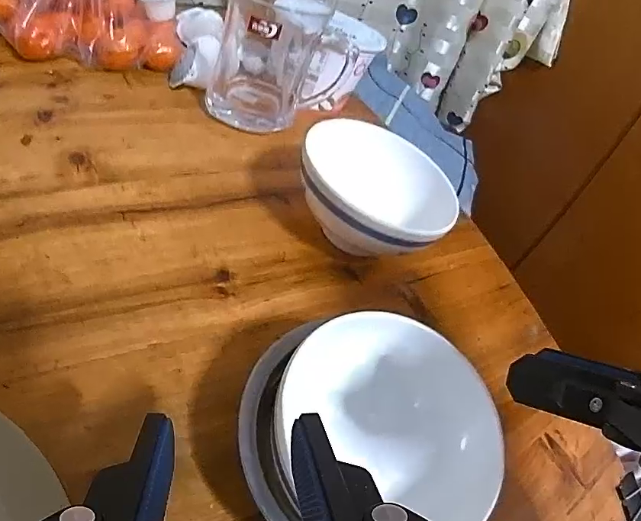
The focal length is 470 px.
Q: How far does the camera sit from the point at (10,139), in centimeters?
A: Close to 28.4 cm.
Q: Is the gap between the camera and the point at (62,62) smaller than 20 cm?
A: No
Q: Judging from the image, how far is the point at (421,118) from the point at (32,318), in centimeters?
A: Estimated: 82.3 cm.
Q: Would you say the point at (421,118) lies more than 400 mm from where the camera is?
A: Yes
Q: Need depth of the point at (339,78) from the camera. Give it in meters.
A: Somewhere near 0.427 m.
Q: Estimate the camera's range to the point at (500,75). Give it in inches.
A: The depth is 38.3 in.
